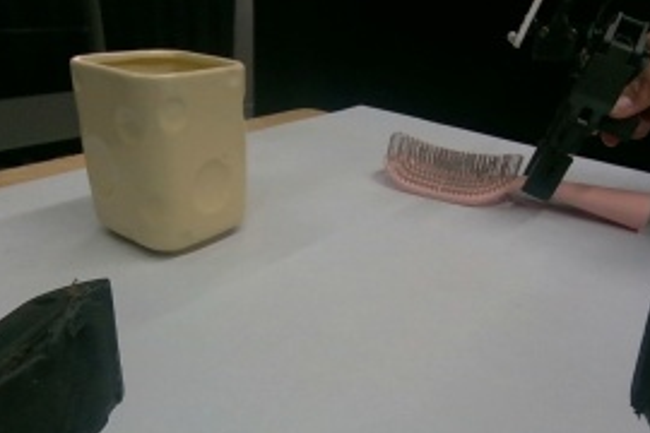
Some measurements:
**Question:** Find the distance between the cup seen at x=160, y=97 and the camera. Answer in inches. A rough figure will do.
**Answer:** Depth: 11 inches.

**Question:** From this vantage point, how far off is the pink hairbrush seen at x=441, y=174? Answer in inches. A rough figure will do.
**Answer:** About 18 inches from the camera.

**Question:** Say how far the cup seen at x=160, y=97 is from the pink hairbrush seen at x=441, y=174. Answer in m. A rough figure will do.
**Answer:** That's roughly 0.27 metres.

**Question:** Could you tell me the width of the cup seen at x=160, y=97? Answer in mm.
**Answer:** My estimate is 97 millimetres.

